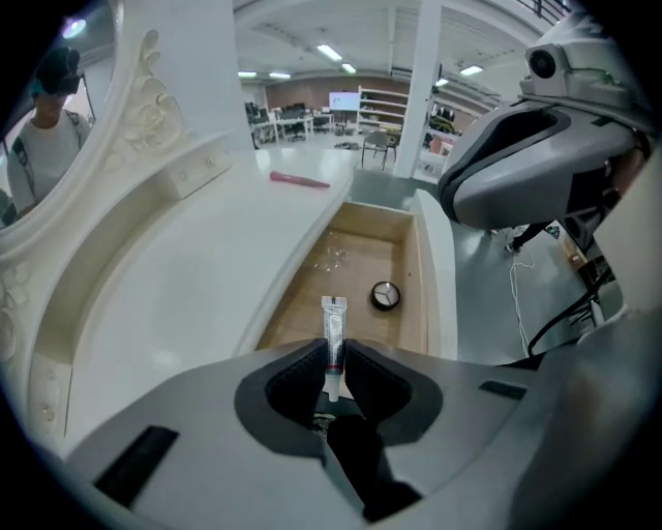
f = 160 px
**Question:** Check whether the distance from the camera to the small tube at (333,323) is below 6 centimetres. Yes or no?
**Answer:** No

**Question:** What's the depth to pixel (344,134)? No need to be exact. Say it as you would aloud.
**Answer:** Four hundred six centimetres

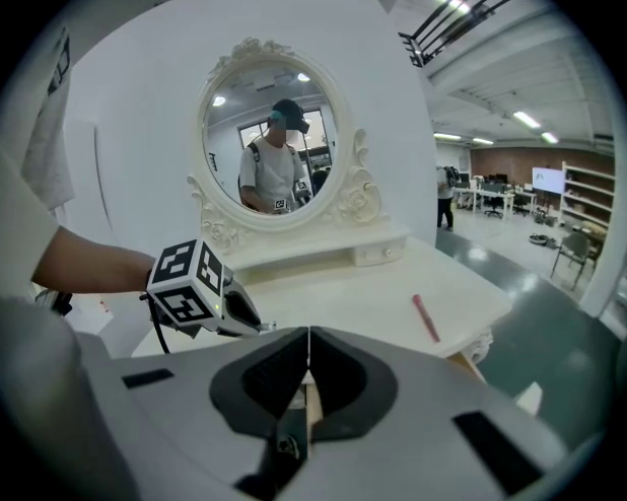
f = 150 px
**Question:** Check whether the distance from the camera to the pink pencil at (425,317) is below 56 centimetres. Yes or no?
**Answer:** Yes

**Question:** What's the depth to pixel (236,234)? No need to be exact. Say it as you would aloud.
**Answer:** Fifty-two centimetres

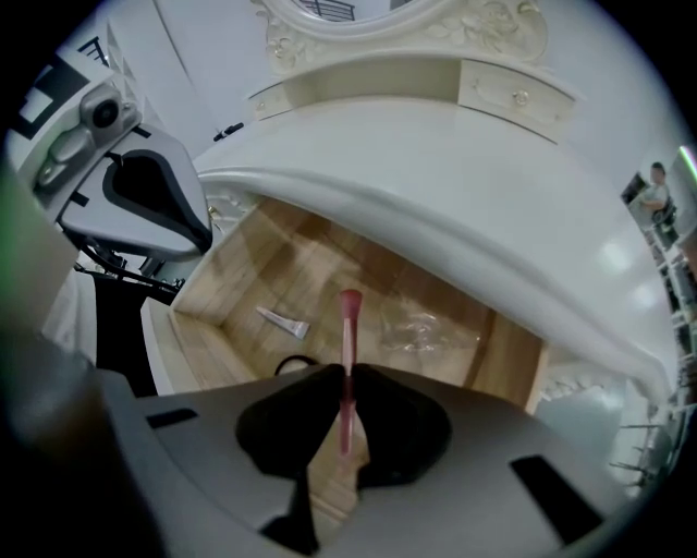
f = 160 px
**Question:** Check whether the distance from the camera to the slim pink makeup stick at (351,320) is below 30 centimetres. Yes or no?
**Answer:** Yes

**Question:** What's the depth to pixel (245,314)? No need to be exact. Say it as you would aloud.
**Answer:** Twenty centimetres

